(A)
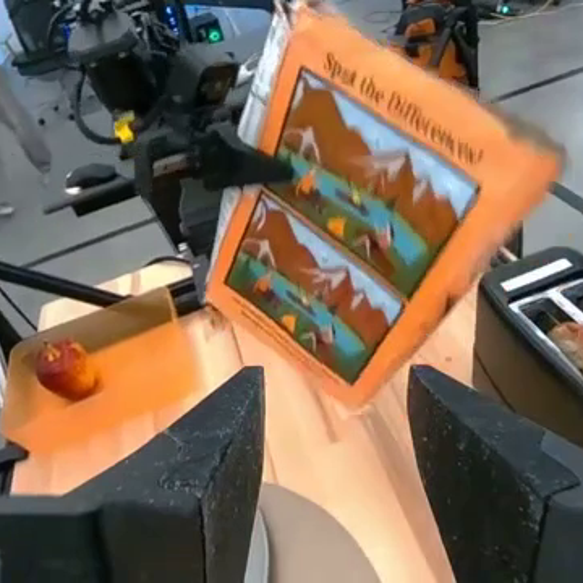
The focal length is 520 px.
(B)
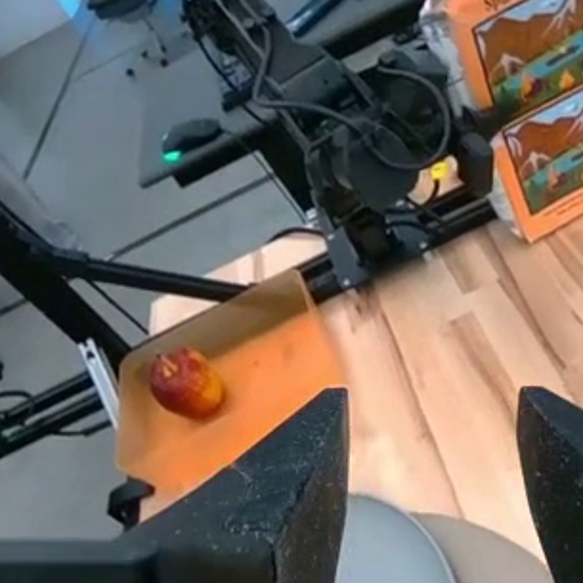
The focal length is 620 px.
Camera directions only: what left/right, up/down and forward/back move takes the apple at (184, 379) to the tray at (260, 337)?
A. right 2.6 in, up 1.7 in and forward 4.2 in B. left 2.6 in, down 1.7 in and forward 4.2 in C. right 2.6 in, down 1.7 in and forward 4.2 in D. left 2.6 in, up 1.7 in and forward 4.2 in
A. right 2.6 in, up 1.7 in and forward 4.2 in
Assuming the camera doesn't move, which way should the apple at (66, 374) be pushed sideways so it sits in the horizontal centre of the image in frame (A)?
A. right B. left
A. right
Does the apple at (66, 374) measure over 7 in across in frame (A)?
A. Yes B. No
B. No
